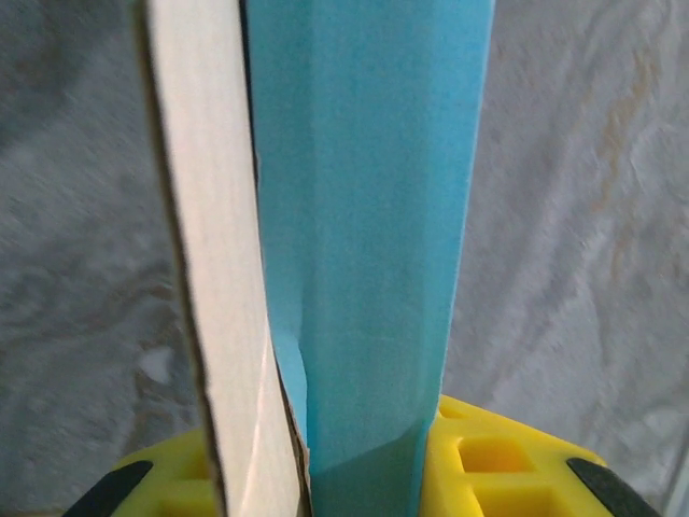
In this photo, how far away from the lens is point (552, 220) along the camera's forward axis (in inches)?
8.35

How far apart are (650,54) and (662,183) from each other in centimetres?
6.2

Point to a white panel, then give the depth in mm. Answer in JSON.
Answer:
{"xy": [198, 269], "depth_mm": 38}

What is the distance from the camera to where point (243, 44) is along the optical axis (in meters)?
0.050

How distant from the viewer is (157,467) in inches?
2.44

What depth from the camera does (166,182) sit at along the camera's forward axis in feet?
0.114

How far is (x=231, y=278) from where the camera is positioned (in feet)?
0.151

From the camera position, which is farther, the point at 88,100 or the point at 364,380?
the point at 88,100

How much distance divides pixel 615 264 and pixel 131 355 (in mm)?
262

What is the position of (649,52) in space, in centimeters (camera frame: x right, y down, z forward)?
(14.2, -9.8, 19.8)

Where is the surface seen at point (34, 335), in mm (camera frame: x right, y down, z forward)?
(-174, 42, 231)

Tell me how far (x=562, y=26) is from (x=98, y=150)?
0.235m

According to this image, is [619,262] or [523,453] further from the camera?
[619,262]

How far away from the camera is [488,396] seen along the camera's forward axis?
0.751ft

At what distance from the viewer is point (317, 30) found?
0.049m

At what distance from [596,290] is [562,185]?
58mm

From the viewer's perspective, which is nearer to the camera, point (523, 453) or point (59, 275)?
point (523, 453)

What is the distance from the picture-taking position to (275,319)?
0.060m
